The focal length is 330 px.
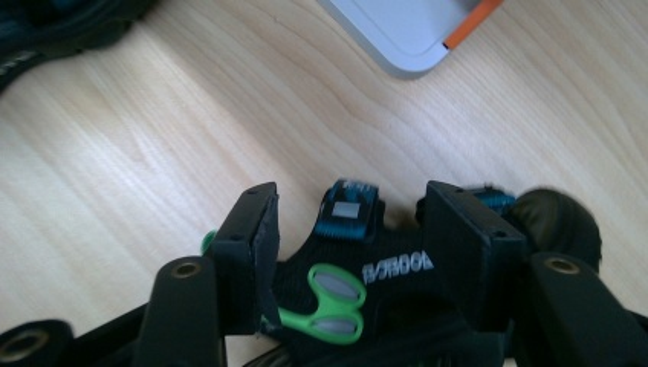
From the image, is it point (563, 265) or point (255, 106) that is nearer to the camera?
point (563, 265)

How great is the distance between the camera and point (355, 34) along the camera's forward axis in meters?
0.194

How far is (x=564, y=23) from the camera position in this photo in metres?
0.206

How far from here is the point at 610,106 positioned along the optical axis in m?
0.206

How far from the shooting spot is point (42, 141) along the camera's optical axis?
0.183 m

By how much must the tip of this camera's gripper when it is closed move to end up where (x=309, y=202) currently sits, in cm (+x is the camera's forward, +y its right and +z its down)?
(7.8, -1.7, 0.5)

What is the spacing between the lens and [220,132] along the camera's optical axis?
189 millimetres

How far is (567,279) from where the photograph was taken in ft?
0.204

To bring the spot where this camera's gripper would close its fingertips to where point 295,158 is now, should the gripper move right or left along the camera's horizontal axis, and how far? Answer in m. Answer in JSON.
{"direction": "left", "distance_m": 0.025}

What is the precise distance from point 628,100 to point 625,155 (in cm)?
3.5

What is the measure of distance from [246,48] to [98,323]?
17.4 cm

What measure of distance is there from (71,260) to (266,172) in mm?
117

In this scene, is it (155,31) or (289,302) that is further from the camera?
(155,31)

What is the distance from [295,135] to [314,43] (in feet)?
0.183

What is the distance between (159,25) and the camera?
191mm

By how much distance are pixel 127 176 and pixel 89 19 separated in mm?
85

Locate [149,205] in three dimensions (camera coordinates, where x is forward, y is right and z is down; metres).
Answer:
(0.185, -0.097, 0.013)

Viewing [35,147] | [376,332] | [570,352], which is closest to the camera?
[570,352]

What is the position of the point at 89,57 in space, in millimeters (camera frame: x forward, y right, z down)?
(187, -133, -72)

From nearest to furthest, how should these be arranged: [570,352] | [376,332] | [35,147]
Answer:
[570,352], [376,332], [35,147]

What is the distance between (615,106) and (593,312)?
0.216 m

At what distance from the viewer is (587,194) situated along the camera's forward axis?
0.661ft

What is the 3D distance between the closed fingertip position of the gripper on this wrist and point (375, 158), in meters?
0.087

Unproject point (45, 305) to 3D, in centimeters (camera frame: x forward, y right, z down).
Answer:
(17.8, -15.0, 6.6)

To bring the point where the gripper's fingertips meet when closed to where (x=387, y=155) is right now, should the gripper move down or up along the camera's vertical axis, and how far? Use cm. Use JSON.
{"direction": "up", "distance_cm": 2.3}

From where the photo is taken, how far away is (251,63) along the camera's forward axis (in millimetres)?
193

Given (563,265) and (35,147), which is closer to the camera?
(563,265)
